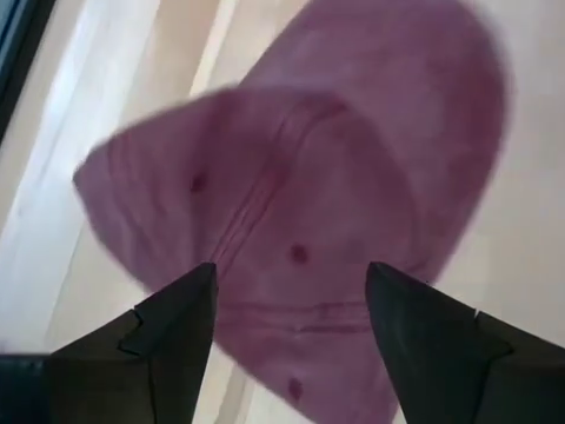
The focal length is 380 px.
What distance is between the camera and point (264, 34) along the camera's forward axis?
0.246m

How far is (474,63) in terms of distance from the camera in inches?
7.90

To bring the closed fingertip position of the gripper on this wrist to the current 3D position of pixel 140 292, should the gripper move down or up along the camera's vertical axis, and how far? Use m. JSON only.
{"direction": "down", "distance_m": 0.030}

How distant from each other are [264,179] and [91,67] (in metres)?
0.184

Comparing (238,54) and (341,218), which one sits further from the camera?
(238,54)

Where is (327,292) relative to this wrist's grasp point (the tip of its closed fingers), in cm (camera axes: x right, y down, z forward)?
(1.9, 2.0, 8.1)

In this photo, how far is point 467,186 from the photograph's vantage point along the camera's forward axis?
7.53 inches

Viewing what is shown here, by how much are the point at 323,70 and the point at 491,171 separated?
0.100 m

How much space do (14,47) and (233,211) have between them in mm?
254

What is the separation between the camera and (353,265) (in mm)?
192

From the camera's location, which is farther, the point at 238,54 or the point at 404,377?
the point at 238,54

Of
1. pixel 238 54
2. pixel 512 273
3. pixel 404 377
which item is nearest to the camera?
pixel 404 377

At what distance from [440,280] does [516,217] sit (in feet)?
0.150

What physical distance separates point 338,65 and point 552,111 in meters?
0.106

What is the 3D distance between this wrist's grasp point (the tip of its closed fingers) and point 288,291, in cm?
8.7

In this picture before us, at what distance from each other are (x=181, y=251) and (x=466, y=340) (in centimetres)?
15.8

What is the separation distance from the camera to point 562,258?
178mm

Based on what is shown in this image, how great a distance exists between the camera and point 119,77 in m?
0.272

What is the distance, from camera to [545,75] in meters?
0.196

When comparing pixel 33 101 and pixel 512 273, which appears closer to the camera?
pixel 512 273

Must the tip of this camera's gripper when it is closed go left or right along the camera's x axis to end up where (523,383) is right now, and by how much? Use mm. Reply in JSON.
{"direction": "right", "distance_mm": 31}

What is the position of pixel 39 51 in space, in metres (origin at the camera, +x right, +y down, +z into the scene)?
(-0.199, -0.131, 0.298)

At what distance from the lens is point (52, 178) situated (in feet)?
0.883

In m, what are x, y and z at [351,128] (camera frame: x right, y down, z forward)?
(0.035, -0.043, 0.200)

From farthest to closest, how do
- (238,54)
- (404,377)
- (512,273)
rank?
(238,54), (512,273), (404,377)

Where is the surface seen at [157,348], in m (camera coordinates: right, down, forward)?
(-0.020, 0.022, 0.060)

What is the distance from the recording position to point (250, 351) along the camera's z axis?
196 mm
